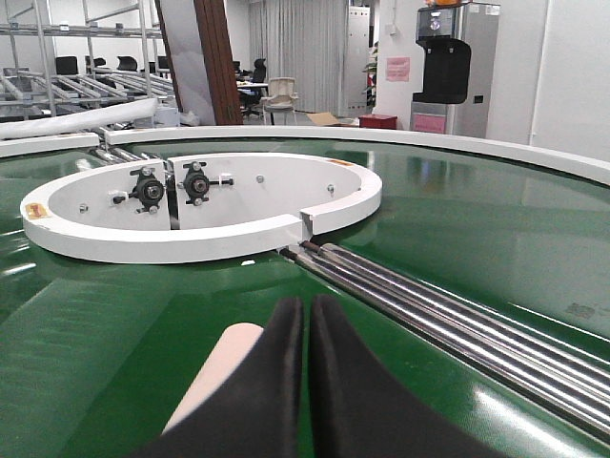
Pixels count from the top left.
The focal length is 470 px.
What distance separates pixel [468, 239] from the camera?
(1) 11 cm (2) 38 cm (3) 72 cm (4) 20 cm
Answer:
(3) 72 cm
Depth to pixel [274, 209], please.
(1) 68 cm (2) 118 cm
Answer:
(2) 118 cm
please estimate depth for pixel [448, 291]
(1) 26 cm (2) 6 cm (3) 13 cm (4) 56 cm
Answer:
(4) 56 cm
